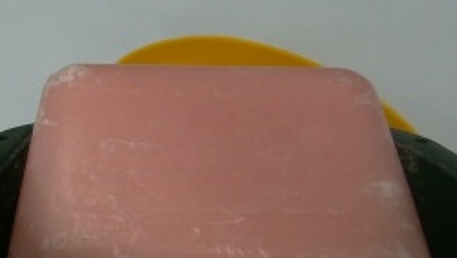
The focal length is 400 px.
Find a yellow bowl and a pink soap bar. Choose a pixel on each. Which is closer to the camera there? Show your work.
Yellow bowl: at (196, 50), depth: about 15.8 cm
Pink soap bar: at (216, 205), depth: about 7.1 cm
Comparison: 7.1 < 15.8
Closer to the camera: pink soap bar
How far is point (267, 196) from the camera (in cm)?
7.2
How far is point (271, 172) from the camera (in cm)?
7.5
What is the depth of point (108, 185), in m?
0.073
